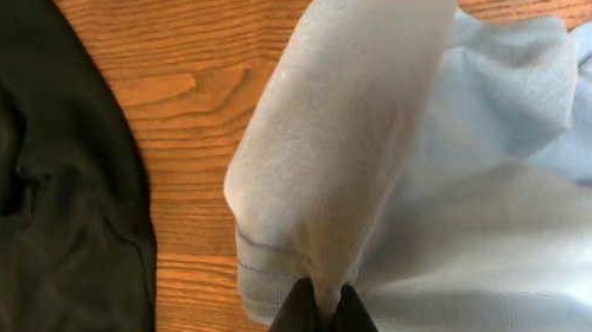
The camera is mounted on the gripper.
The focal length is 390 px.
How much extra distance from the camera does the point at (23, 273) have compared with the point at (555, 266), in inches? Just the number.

5.5

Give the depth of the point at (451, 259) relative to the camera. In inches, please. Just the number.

7.8

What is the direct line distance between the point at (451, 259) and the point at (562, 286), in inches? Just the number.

2.2

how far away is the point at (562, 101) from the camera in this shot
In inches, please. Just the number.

6.7

